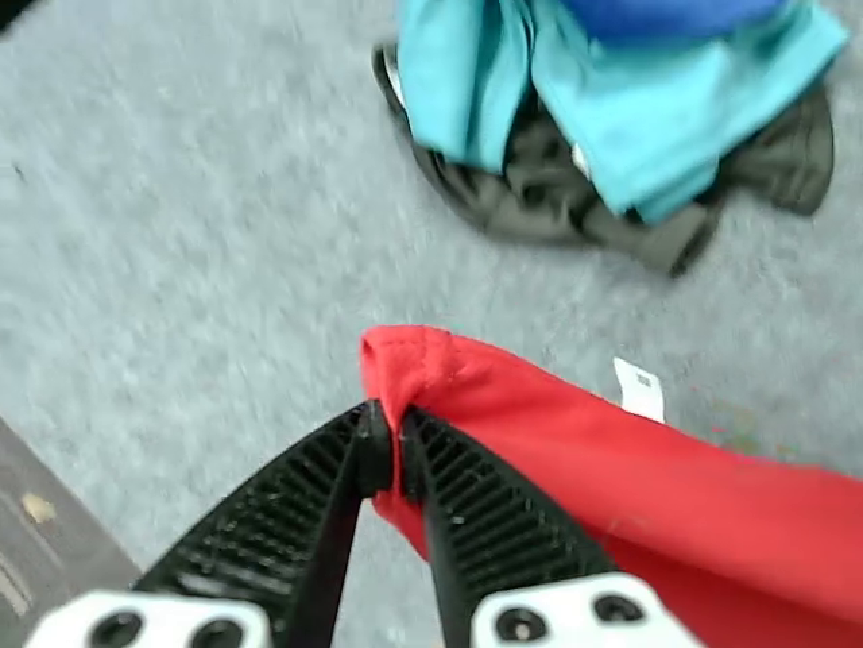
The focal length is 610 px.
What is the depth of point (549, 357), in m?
0.279
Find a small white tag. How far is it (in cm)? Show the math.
Location: (641, 389)
Opposite edges: (622, 393), (661, 386)
Span in the image = √((661 − 622)² + (393 − 386)²) = 40 px
Actual span ≈ 1.6 cm
Distance = focal length × actual span / span in the image = 610 × 1.6 / 40 = 24.4 cm
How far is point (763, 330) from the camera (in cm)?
26.2
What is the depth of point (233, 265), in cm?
32.4
